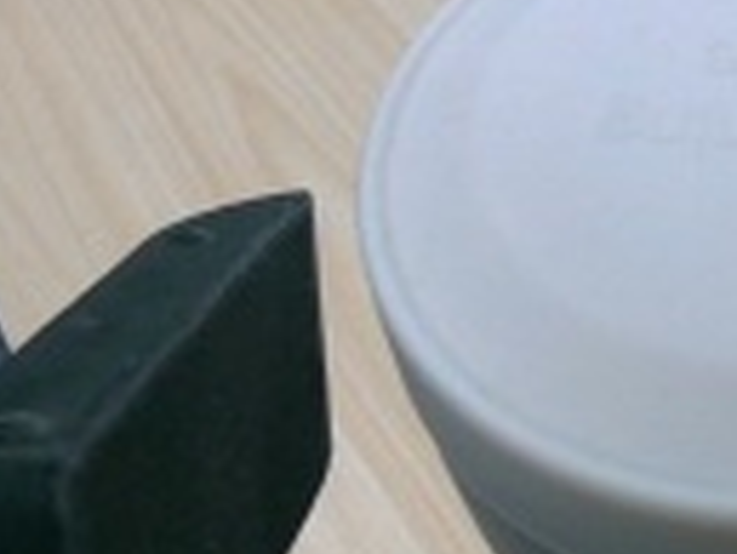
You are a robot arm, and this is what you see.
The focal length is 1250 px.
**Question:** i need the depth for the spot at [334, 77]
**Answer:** 280 millimeters

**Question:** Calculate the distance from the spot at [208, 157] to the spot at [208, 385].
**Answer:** 193 millimeters

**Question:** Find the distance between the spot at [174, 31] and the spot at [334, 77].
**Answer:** 45 millimeters

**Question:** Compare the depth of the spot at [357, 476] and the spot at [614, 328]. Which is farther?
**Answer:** the spot at [357, 476]

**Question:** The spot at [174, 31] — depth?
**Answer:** 303 millimeters

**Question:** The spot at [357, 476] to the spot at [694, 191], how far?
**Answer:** 126 millimeters

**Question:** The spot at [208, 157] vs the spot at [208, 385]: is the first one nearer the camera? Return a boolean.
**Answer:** false

